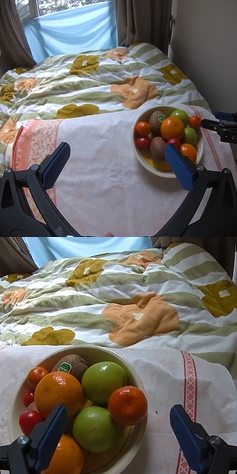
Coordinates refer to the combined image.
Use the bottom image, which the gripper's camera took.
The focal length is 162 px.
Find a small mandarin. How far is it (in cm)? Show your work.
Location: (128, 406)
Opposite edges: (110, 414), (146, 398)
Apparent span = √((146 − 110)² + (414 − 398)²) = 39 px
True span ≈ 3.8 cm
Depth = focal length × true span ÷ apparent span = 162 × 3.8 ÷ 39 = 15.8 cm
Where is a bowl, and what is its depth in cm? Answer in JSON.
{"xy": [135, 374], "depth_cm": 18.9}
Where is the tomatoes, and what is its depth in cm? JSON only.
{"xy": [30, 421], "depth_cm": 14.4}
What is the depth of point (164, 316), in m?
0.501
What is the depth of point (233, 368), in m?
0.347
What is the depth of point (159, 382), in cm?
21.3
